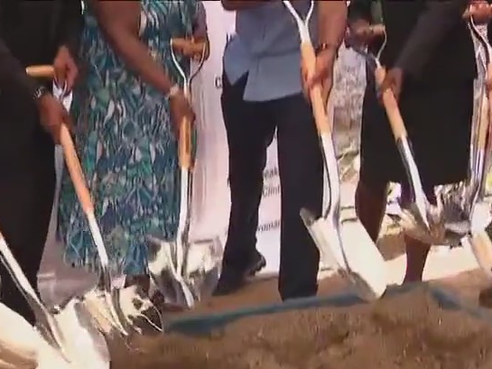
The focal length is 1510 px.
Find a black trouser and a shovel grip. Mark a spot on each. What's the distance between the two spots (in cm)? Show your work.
Black trouser: pixel (17, 186), depth ≈ 460.3 cm
Shovel grip: pixel (316, 91), depth ≈ 436.8 cm
Offset across the image ≈ 92.2 cm
Depth offset = 460.3 - 436.8 = 23.5 cm
Straight-line distance = √(offset across the image² + depth offset²) = √(92.2² + 23.5²) = 95.1 cm
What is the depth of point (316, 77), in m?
4.341
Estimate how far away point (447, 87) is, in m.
4.638
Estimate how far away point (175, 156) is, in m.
4.605
